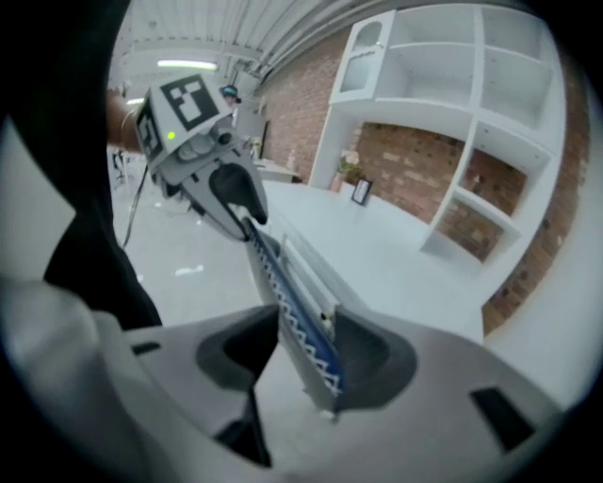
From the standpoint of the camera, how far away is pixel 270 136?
209.9 cm

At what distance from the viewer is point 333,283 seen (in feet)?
0.902

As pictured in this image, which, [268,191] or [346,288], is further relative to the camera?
[268,191]

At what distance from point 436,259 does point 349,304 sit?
0.441 m

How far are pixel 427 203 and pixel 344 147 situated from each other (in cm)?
62.3

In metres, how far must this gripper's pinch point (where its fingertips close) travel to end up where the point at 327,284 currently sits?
0.199

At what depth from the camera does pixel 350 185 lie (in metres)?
0.905

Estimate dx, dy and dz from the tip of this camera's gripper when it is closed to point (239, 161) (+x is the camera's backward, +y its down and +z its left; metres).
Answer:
(-0.049, -0.148, 0.077)

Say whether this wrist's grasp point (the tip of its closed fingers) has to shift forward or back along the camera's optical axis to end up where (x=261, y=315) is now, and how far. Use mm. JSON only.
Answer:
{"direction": "back", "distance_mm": 26}

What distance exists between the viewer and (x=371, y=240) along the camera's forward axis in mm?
424

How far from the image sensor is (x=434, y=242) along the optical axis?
496 millimetres

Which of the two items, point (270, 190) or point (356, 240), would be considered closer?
point (356, 240)

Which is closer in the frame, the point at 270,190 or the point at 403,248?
the point at 403,248

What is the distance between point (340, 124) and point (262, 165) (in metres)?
0.986

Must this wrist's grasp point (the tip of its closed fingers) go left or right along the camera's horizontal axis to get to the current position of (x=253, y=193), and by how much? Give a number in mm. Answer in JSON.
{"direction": "left", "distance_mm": 64}

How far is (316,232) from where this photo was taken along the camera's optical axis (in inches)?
14.98

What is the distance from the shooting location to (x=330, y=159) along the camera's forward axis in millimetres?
850

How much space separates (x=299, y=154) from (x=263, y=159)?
2.562 feet

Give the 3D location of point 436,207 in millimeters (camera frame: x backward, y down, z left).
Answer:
(-551, -153, -652)

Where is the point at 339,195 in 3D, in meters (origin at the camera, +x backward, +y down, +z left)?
(-0.901, -0.277, -0.219)

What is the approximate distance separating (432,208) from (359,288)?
2.235ft

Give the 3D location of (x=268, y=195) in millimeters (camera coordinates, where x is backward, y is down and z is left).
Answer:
(-560, -173, 156)

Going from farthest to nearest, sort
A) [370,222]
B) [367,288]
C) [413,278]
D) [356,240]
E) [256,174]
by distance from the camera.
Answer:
[370,222] → [356,240] → [413,278] → [367,288] → [256,174]

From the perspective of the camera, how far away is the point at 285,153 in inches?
68.60

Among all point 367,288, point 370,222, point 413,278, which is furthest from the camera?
point 370,222

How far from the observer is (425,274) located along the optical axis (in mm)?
318

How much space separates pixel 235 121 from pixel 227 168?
109.32 inches
